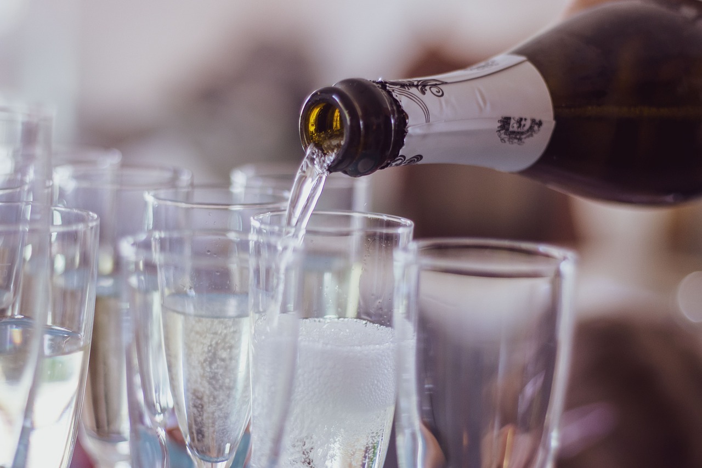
How much distance lies between the bottle neck near (x=355, y=125) and the champagne glass near (x=481, y=353), point to point in cm? 8 centimetres
distance from the stream of liquid near (x=307, y=188) to the tall drinking glass near (x=111, y=297) in cm? 12 centimetres
Give me the depth of the champagne glass near (x=481, y=353). (in cm) 32 centimetres
Estimate how far from the lens the bottle label near (x=477, y=116) is. (in cm) 40 centimetres
Give the depth of the bottle neck near (x=355, y=125) relative to the camera. (in cm) 36 centimetres
Give the depth of the glass rim near (x=137, y=239) relative to the camera. (in cm) 40 centimetres
Can you tell how far the tall drinking glass near (x=111, y=297) is from the camera in cm? 45 centimetres
